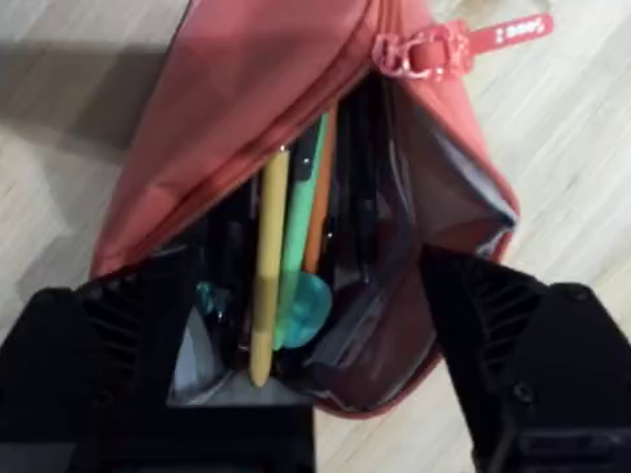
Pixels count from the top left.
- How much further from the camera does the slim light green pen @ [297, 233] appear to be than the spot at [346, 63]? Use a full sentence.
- The camera's distance to the slim light green pen @ [297, 233] is greater than its distance to the spot at [346, 63] by 59 mm.
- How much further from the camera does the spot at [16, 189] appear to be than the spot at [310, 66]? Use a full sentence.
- The camera's distance to the spot at [16, 189] is greater than its distance to the spot at [310, 66] by 50 mm.
